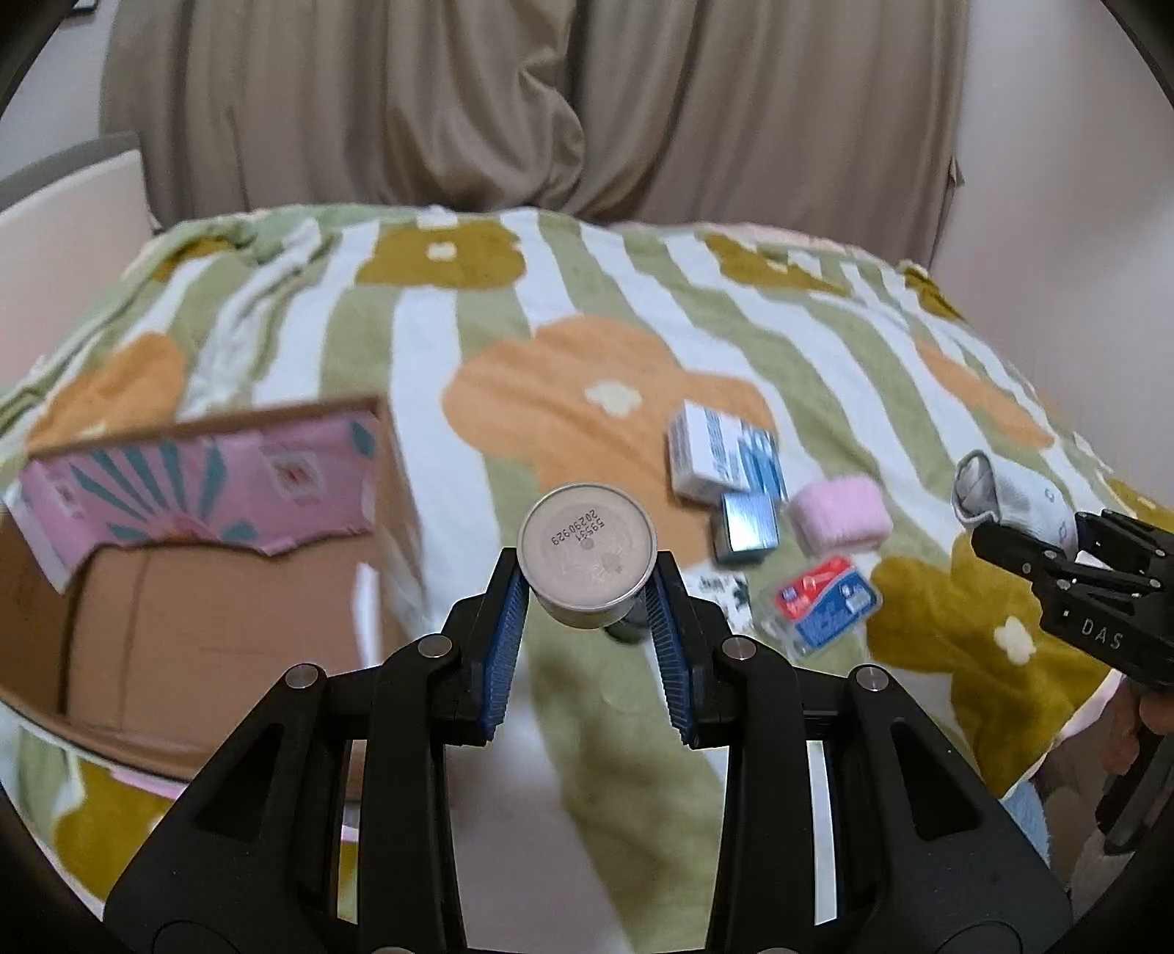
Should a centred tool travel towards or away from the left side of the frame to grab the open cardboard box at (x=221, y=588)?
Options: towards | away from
towards
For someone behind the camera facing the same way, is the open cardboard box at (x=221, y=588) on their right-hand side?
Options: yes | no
no
